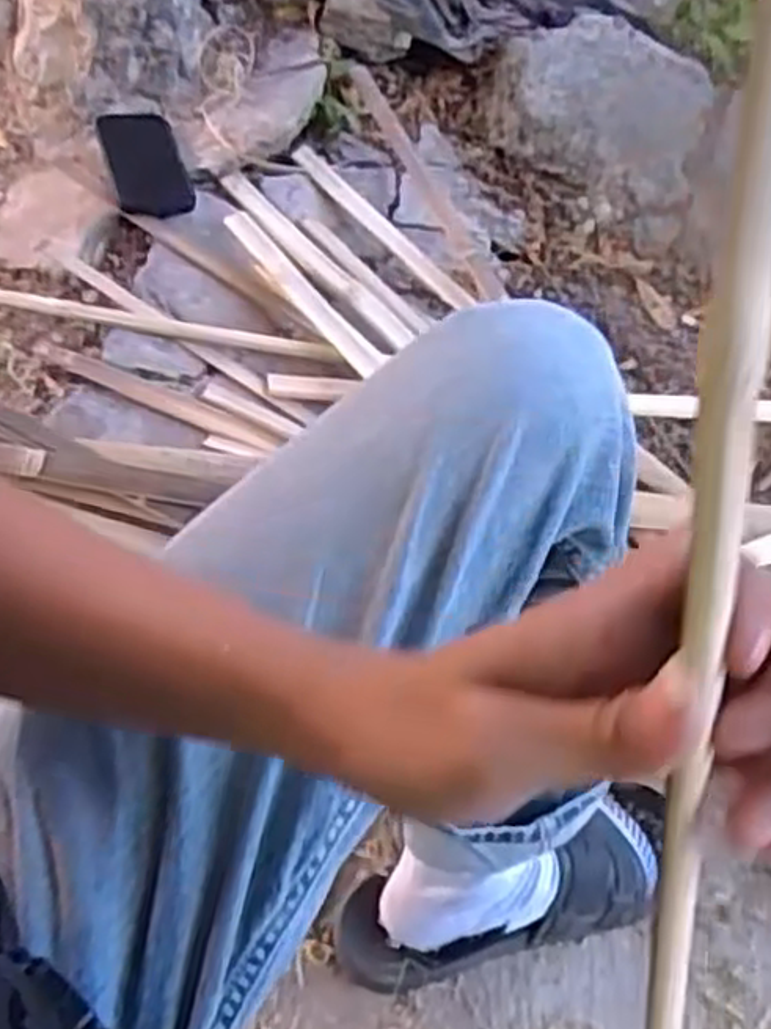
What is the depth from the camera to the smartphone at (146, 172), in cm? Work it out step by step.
Opposite edges: (130, 113), (162, 219)
True size across the view ~ 11.8 cm
Size in pixels = sqrt((162 - 130)**2 + (219 - 113)**2) = 111 px
Focal length ~ 1030 px
Depth = focal length * true size / size in pixels = 1030 * 11.8 / 111 = 109.5 cm
